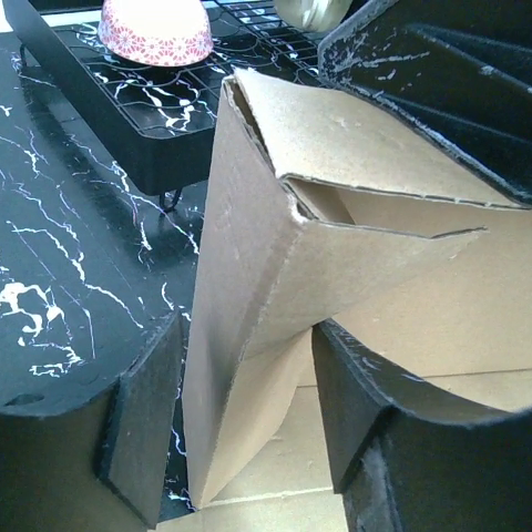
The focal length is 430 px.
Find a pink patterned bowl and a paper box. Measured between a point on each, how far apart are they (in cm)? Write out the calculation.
Pink patterned bowl: at (147, 32), depth ≈ 39.9 cm
Paper box: at (375, 254), depth ≈ 10.2 cm
Gap across the image ≈ 25.2 cm
Depth gap = 39.9 - 10.2 = 29.7 cm
Straight-line distance = √(gap across the image² + depth gap²) = √(25.2² + 29.7²) = 39.0 cm
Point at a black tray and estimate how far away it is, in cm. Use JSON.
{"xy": [153, 115], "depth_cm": 40.7}
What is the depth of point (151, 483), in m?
0.108
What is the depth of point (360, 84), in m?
0.127
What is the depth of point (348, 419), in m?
0.093
